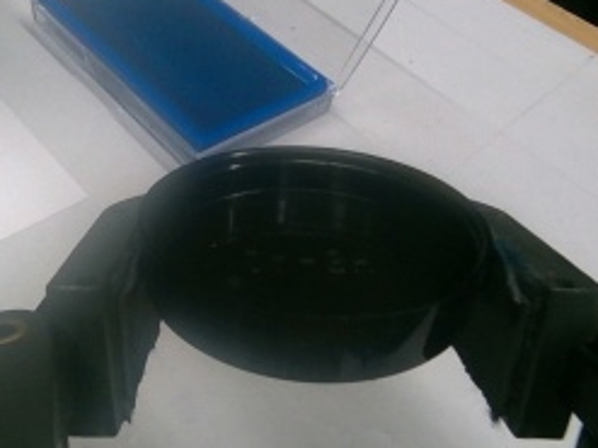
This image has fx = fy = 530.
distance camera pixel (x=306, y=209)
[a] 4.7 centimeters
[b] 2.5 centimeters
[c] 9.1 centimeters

[c] 9.1 centimeters

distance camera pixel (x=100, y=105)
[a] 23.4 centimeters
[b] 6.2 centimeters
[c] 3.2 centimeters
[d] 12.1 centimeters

[a] 23.4 centimeters

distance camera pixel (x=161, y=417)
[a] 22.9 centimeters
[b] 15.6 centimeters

[b] 15.6 centimeters

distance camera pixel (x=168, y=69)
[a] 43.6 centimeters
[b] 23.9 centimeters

[b] 23.9 centimeters

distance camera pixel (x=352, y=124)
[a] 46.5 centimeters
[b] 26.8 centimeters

[b] 26.8 centimeters

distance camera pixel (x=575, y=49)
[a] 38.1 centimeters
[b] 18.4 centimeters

[a] 38.1 centimeters

